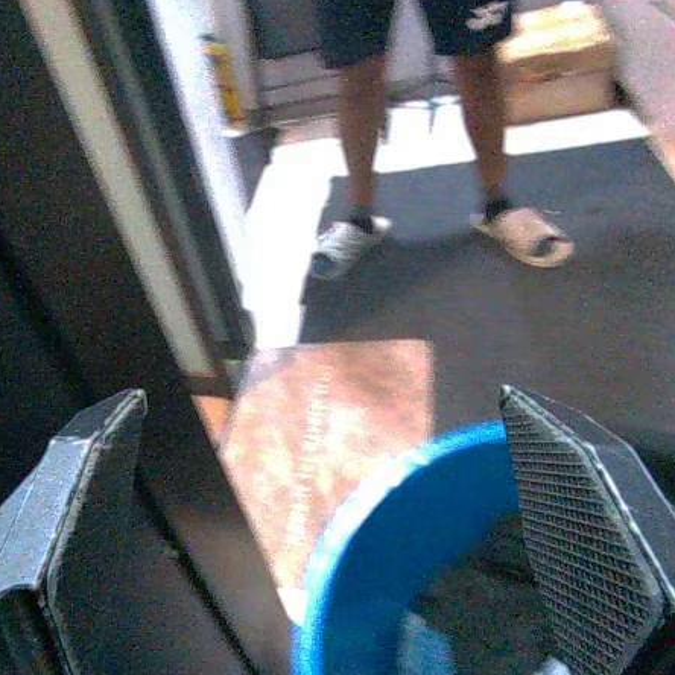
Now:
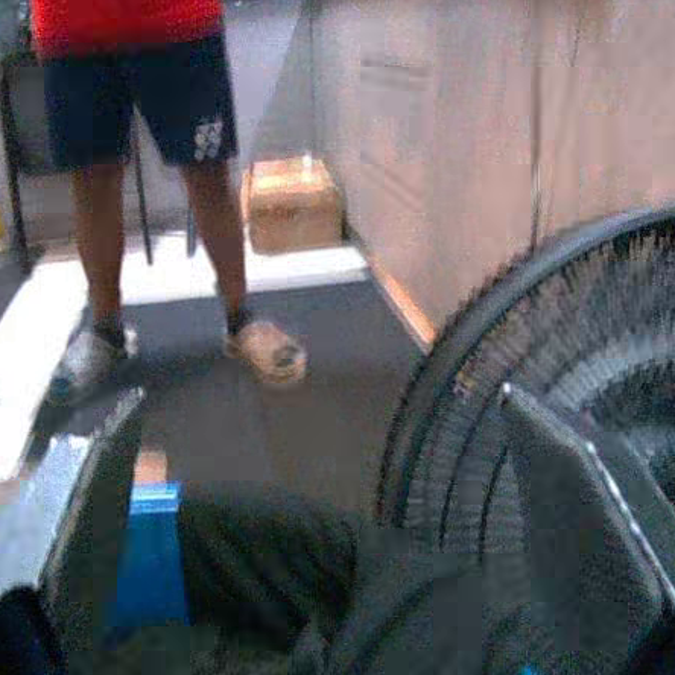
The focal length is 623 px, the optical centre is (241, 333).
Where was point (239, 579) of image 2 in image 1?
hidden
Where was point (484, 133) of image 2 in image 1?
out of view
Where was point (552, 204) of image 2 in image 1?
out of view
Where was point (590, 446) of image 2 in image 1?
on the gripper
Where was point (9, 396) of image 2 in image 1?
[277, 279]
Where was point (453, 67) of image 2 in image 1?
out of view
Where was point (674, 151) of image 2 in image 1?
out of view
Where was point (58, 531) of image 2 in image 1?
on the gripper
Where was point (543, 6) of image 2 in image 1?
out of view
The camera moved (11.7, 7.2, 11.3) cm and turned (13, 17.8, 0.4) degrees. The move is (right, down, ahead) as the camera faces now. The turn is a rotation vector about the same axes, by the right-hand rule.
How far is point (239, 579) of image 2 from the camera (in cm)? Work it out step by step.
Match in image 1: hidden, so can't triangulate
Depth by eye ≈ 29.4 cm
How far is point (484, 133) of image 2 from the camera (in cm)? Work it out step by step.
Match in image 1: out of view, so can't triangulate
Depth by eye ≈ 98.7 cm
